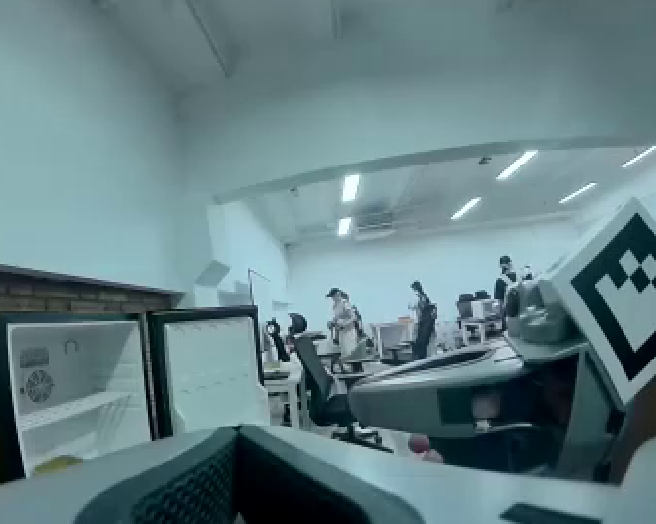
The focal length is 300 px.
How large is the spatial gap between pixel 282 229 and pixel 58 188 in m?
4.037

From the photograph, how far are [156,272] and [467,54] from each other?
279.0 centimetres

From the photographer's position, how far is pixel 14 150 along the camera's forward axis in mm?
616

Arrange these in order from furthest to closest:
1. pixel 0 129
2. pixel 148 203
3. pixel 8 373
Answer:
1. pixel 148 203
2. pixel 0 129
3. pixel 8 373

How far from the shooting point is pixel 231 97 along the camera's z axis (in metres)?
2.166

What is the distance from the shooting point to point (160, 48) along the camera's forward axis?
170.7 cm

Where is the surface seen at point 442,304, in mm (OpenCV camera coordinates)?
(1929, 678, 5123)

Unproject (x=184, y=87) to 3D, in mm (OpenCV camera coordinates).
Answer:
(-1107, -1519, 2134)

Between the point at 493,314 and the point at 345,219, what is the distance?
269.1cm

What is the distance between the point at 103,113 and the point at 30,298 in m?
1.029

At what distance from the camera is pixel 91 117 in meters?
1.057

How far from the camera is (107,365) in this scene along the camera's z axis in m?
0.642

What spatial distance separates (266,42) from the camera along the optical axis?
2155 millimetres

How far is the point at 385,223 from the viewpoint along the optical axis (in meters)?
5.113

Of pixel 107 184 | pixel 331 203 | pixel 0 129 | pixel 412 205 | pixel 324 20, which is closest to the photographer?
pixel 0 129

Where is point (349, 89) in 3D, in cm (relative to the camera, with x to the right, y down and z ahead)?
(21.2, -125.5, 211.7)

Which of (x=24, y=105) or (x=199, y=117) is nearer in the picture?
(x=24, y=105)

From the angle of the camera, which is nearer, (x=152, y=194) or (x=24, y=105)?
(x=24, y=105)

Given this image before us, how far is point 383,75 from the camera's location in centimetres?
212.4

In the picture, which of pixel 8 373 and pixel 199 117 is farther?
pixel 199 117

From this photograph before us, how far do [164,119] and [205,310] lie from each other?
1808 millimetres

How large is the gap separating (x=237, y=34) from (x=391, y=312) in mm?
4349

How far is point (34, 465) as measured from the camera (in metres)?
0.383
